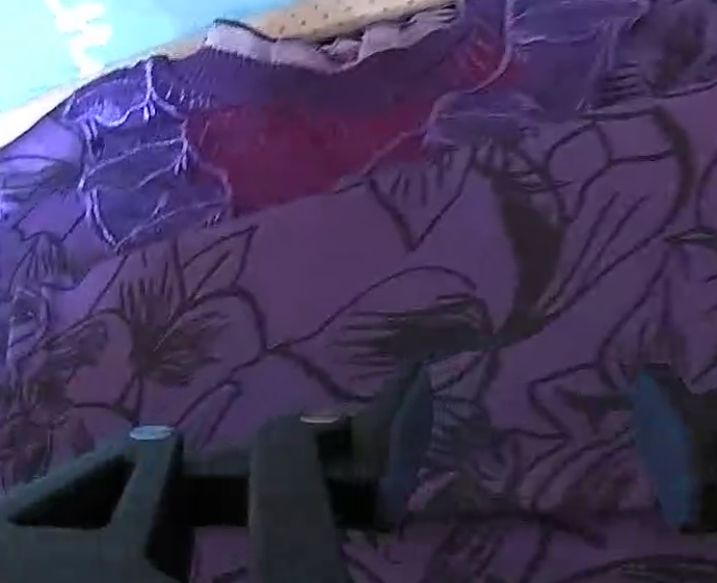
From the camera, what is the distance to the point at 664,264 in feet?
0.62

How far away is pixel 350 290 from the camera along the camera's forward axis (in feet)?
0.78

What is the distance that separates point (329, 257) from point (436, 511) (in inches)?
3.62

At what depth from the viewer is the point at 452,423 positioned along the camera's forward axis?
0.656 feet

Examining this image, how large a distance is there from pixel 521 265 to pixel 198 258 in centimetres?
12.5

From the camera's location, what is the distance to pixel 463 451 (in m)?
0.19

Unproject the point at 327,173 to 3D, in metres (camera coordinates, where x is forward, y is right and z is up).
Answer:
(0.291, -0.012, 0.044)

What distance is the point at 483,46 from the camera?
289 millimetres

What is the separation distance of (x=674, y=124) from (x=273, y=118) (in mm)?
171

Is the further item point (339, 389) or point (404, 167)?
point (404, 167)

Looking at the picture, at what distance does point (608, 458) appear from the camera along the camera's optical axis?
17.4 cm

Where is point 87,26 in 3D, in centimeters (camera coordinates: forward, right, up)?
(44.7, -17.6, 15.8)

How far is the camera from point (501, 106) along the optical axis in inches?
10.73

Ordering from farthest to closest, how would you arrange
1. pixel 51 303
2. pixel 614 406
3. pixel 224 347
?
pixel 51 303 > pixel 224 347 > pixel 614 406

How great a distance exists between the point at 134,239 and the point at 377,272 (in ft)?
0.44

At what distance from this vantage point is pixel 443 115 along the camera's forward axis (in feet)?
0.93

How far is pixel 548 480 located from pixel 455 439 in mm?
28

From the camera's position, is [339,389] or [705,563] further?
[339,389]

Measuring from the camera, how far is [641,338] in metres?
0.18

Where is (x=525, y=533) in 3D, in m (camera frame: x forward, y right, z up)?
(0.180, 0.038, -0.060)

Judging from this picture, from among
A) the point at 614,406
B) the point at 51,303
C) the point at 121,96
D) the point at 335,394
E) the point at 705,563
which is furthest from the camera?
the point at 121,96

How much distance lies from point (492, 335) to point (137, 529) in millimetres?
147

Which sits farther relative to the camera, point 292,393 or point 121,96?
point 121,96
